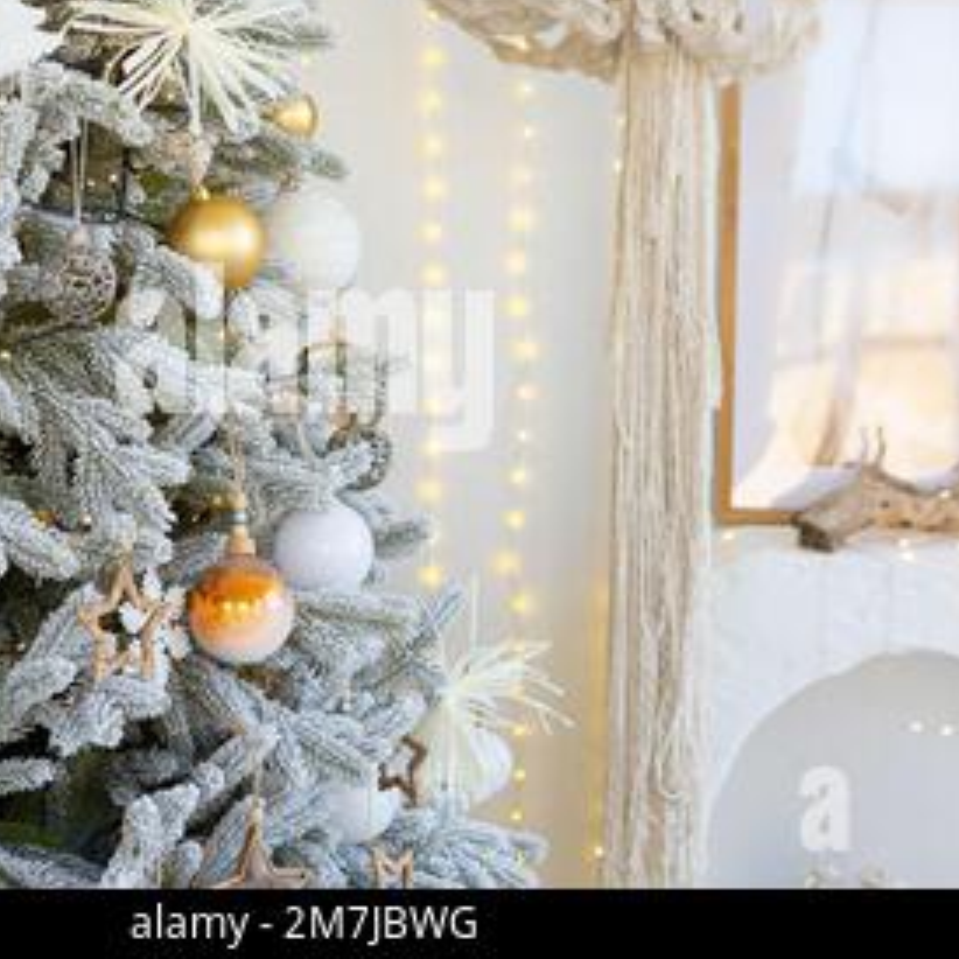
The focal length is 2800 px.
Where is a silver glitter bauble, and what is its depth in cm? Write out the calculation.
Location: (78, 281)
Endpoints: (71, 323), (89, 236)
Apparent size = √((89 - 71)² + (323 - 236)²) = 89 px
Actual size ≈ 6.0 cm
Distance from the camera = focal length · actual size / apparent size = 2800 · 6.0 / 89 = 188.8 cm
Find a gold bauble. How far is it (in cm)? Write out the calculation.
Location: (239, 607)
Endpoints: (236, 663), (243, 533)
Apparent size = √((243 - 236)² + (663 - 533)²) = 130 px
Actual size ≈ 8.9 cm
Distance from the camera = focal length · actual size / apparent size = 2800 · 8.9 / 130 = 191.7 cm
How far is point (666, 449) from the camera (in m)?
2.836
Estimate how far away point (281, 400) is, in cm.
207.3
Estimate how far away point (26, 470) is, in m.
1.954
